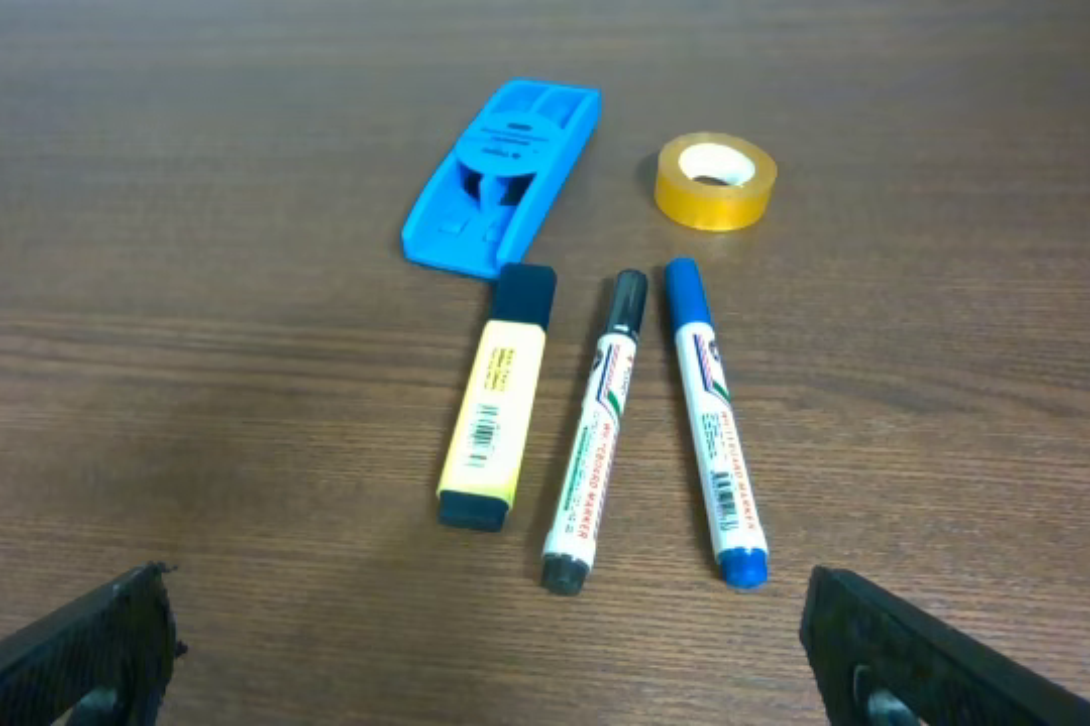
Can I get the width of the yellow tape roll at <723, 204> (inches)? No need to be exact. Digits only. 2
